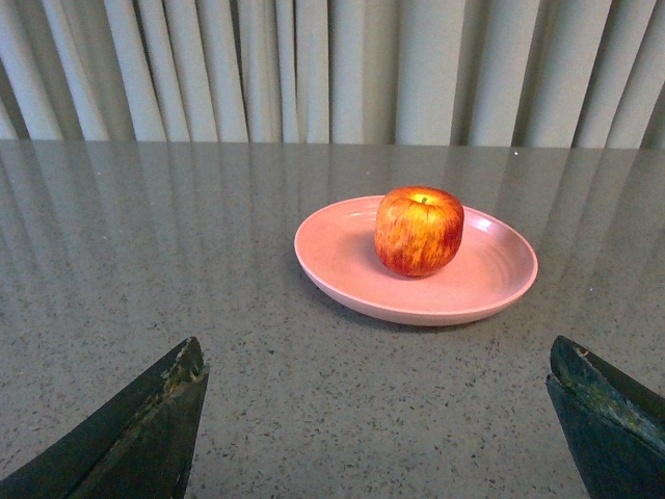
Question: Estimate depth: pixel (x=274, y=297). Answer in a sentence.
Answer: The depth of pixel (x=274, y=297) is 31.6 centimeters.

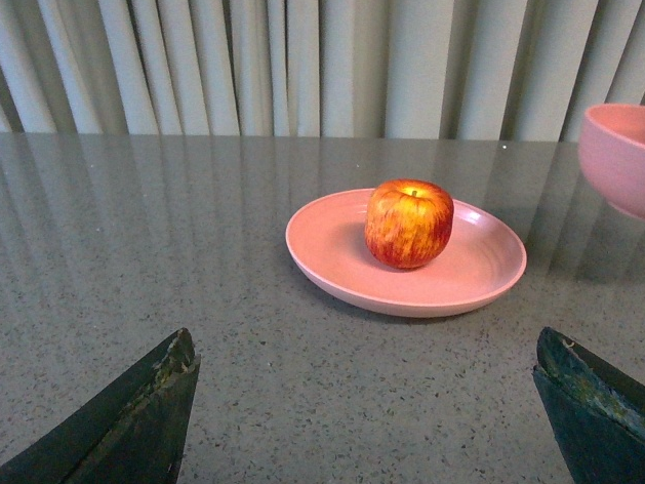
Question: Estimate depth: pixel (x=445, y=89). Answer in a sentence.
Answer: The depth of pixel (x=445, y=89) is 69.3 centimeters.

